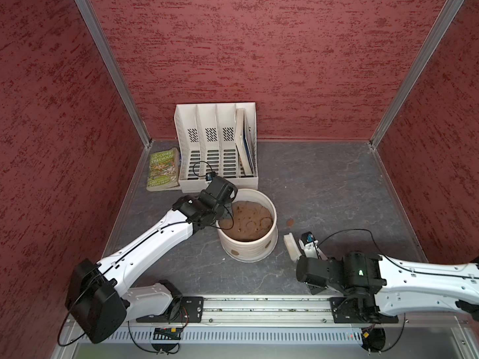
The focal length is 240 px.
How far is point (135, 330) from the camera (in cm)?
72.3
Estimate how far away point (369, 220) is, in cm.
96.2
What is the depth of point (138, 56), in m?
0.928
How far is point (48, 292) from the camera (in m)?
0.664
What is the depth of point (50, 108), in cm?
66.7
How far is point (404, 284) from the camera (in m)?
0.458
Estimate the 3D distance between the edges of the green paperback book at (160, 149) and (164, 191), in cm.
21.9
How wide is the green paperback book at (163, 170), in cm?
13.8
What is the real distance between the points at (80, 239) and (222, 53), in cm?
82.0
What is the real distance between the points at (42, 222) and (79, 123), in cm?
32.2
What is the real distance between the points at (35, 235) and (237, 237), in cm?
55.1
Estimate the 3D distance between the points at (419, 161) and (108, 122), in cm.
124.7
